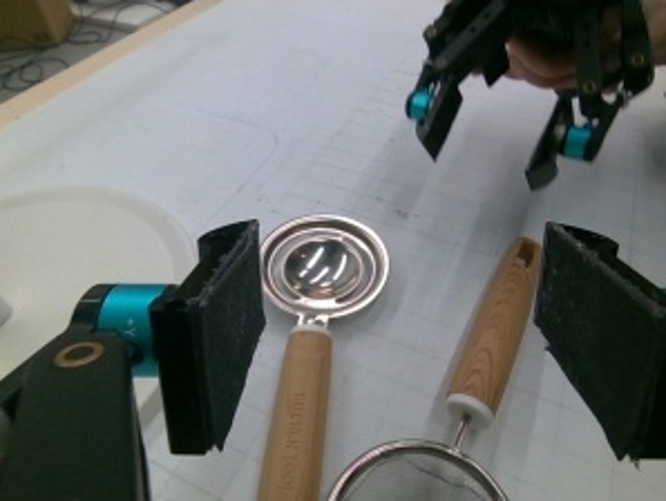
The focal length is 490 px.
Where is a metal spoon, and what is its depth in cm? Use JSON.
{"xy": [325, 260], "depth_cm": 26.9}
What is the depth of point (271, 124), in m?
0.39
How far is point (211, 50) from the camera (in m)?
0.49
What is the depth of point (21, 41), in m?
1.97
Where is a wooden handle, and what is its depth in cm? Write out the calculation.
Position in the image: (298, 419)
Edge pixels: (274, 411), (325, 417)
Size in pixels = √((325 - 274)² + (417 - 411)²) = 51 px
True size ≈ 2.1 cm
Depth = focal length · true size / size in pixels = 490 · 2.1 / 51 = 20.2 cm
